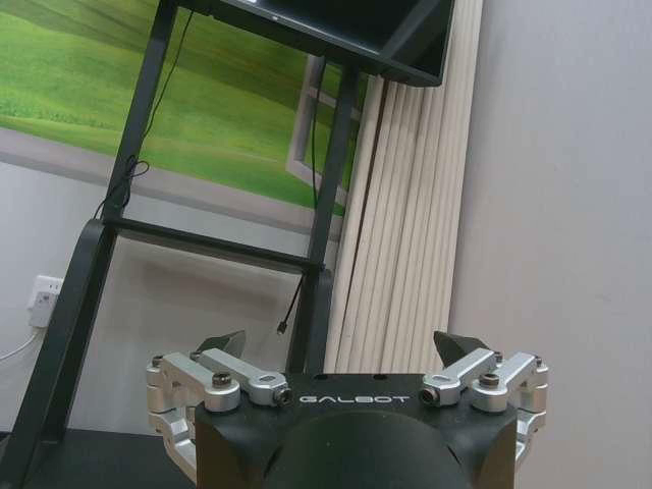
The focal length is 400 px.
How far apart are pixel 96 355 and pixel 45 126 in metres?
0.599

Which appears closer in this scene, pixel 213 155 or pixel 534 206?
pixel 534 206

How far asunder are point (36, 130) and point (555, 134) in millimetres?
1328

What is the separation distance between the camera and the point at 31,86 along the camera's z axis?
1.007 meters

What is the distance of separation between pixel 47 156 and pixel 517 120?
50.58 inches

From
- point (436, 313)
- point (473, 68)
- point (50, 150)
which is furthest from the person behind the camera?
point (473, 68)

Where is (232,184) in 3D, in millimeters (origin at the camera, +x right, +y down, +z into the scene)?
(-257, -185, 1164)

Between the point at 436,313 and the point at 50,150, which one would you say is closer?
the point at 50,150

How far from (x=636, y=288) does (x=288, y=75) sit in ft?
3.467

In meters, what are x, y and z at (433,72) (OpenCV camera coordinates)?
(0.311, -0.487, 1.100)

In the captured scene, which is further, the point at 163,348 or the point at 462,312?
the point at 462,312

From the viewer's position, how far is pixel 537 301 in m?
0.967

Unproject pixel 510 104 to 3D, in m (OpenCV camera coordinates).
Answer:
(0.572, -0.434, 1.193)

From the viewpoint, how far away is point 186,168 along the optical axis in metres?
1.123

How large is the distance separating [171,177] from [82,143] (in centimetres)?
23.6

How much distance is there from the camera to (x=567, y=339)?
876 millimetres

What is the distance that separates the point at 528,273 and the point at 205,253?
32.29 inches

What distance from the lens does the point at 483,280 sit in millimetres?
1143

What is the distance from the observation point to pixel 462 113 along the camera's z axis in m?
1.283

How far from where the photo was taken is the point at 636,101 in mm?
848

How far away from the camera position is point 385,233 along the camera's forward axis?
1.158m

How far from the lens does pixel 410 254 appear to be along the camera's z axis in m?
1.176

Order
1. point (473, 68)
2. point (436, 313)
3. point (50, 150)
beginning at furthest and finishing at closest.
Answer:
point (473, 68)
point (436, 313)
point (50, 150)
